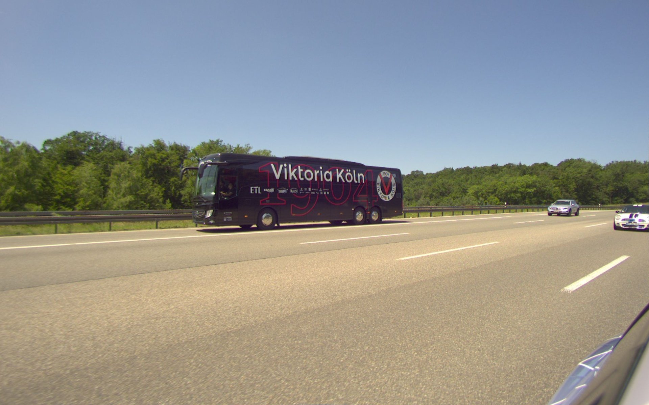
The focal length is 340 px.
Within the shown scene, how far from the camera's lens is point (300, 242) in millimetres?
11399

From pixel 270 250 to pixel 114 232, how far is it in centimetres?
950

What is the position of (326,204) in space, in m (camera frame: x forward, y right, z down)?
(17.82, 0.32, 0.30)

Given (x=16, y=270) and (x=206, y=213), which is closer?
(x=16, y=270)

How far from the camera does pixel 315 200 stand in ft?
57.0

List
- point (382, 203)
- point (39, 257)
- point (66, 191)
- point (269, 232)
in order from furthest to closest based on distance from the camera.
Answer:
point (66, 191)
point (382, 203)
point (269, 232)
point (39, 257)

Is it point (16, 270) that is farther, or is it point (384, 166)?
point (384, 166)

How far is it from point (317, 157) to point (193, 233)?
728 centimetres

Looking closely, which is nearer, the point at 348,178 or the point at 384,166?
the point at 348,178

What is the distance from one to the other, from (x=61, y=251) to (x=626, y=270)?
13.6m

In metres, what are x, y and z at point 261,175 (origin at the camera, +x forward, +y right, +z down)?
(18.05, -3.18, -1.19)

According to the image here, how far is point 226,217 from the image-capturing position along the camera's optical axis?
14.3m

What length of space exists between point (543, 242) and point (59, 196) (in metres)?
50.9

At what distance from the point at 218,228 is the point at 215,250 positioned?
7.80 m

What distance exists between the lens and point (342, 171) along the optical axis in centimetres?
1877

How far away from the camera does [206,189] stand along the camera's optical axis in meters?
16.3

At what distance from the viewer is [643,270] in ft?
23.8

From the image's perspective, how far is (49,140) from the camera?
78.9 metres

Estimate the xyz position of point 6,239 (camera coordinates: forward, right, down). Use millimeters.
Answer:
(11787, -11029, 1398)

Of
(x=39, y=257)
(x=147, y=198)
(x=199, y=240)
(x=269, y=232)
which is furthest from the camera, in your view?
(x=147, y=198)

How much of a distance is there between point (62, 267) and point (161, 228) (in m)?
10.7

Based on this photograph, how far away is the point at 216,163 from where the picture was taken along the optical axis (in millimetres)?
13981

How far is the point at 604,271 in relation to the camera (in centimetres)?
723
